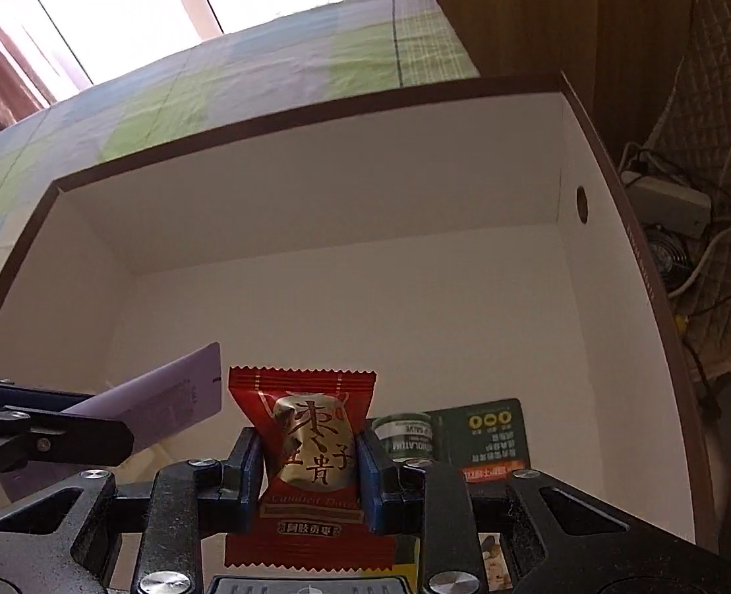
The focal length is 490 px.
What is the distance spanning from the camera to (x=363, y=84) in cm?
46.5

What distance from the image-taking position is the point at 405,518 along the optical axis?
0.09 meters

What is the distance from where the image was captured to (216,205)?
0.32 m

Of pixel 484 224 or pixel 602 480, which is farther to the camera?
pixel 484 224

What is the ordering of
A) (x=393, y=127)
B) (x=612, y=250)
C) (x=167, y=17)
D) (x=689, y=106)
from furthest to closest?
(x=167, y=17) > (x=689, y=106) > (x=393, y=127) > (x=612, y=250)

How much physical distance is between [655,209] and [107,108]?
816 millimetres

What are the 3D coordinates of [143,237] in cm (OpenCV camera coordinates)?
(-16.3, -4.6, 33.7)

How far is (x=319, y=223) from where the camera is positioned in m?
0.33

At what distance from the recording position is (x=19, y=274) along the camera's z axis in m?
0.25

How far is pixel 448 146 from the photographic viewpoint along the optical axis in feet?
0.88

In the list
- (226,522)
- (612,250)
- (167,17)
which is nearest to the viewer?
(226,522)

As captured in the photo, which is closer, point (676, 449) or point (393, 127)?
point (676, 449)

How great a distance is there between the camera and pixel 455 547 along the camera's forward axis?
65mm

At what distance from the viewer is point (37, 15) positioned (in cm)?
132.5

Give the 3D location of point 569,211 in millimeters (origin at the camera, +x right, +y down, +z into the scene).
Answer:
(121, -51, 270)

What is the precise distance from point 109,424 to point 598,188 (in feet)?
0.73

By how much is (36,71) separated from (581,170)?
1807 mm

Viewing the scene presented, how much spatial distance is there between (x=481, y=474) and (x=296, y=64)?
1.582 feet

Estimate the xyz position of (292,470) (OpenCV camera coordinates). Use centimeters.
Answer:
(-1.7, 4.1, 11.1)

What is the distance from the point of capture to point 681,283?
0.59 meters

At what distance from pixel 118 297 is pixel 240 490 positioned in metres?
0.32

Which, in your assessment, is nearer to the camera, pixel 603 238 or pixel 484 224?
pixel 603 238

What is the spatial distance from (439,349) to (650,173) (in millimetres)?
632
